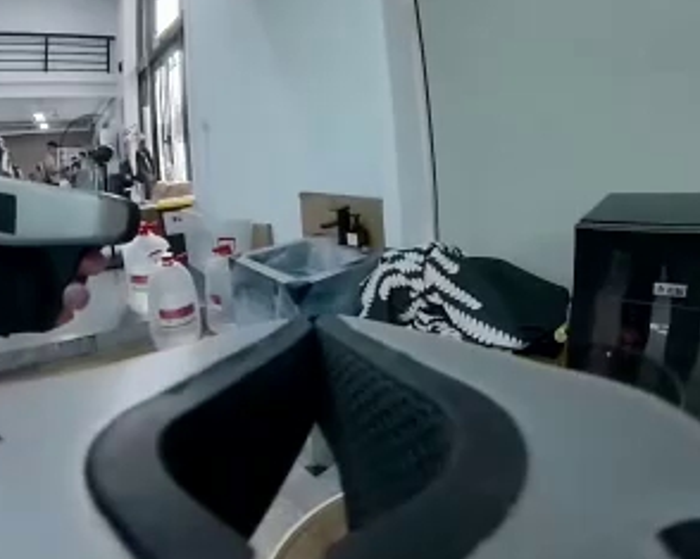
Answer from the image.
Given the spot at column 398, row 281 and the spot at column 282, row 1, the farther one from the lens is the spot at column 282, row 1.
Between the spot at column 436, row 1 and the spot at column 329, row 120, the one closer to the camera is the spot at column 436, row 1.
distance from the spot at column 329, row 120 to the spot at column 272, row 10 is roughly 0.9 m
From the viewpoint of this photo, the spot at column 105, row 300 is 2.4 m away.
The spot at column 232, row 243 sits 2.2 m from the camera.
